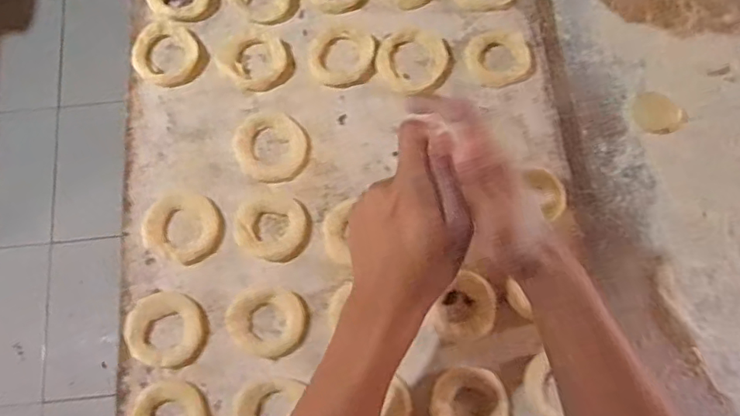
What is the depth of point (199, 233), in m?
0.52
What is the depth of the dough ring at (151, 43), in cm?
58.2
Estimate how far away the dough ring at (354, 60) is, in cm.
57.9
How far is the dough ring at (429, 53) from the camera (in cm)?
57.5
